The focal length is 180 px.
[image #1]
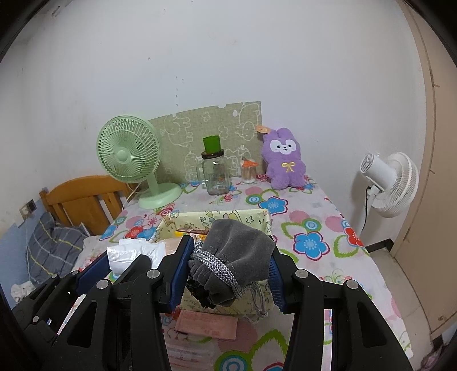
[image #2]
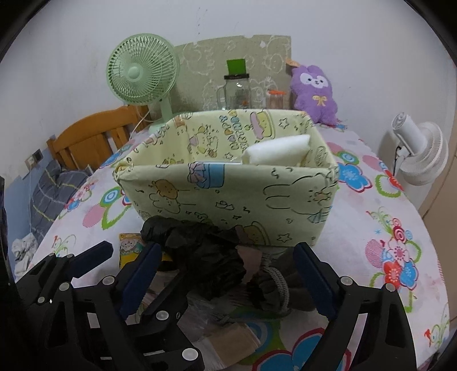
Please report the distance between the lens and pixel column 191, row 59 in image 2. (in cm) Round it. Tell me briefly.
Approximately 47 centimetres.
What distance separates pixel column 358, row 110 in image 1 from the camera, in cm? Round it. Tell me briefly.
53 centimetres, roughly.
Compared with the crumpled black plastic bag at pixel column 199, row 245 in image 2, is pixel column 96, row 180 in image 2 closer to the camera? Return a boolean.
false
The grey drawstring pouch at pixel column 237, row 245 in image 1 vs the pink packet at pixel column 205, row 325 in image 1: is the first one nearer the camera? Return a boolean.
true
